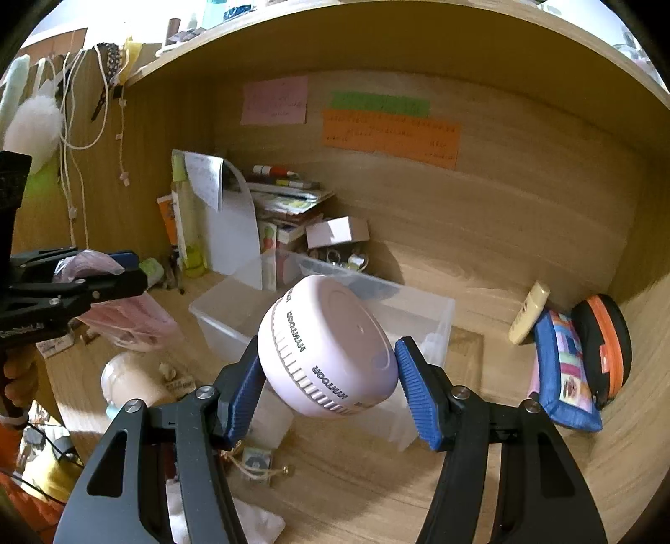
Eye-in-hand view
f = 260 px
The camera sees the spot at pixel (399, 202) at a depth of 14.3 inches.
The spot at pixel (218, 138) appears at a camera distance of 17.9 inches.
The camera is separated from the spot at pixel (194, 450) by 1.9 inches.
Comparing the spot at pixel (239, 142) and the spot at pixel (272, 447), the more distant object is the spot at pixel (239, 142).
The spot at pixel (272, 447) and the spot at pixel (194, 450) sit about 6.7 inches from each other.
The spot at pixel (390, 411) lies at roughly 6.9 inches from the camera.
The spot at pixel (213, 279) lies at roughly 16.5 inches from the camera.
